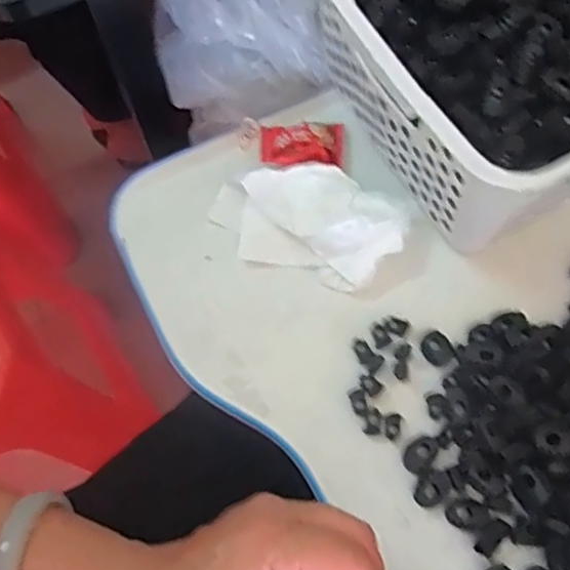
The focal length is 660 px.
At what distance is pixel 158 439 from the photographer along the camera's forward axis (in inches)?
20.01

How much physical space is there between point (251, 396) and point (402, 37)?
230 mm

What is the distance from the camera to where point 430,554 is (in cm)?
34.3

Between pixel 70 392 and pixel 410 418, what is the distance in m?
0.45

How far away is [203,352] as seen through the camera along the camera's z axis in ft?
1.29

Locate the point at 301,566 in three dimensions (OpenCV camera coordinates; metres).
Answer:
(0.007, 0.114, 0.262)

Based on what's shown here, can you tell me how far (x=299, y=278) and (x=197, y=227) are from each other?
7.7 cm

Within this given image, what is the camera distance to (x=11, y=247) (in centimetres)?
93.2

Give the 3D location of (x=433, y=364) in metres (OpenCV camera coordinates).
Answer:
(0.087, 0.048, 0.384)

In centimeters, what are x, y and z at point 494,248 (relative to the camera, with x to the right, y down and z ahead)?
(13.2, -2.2, 41.2)

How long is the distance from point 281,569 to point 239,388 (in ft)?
0.45

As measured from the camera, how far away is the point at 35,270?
3.170ft

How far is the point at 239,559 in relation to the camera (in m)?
0.27

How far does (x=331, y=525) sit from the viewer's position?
0.927 feet

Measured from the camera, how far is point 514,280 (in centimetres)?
40.4

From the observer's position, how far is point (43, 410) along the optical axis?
0.65 meters

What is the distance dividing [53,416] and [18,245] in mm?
381
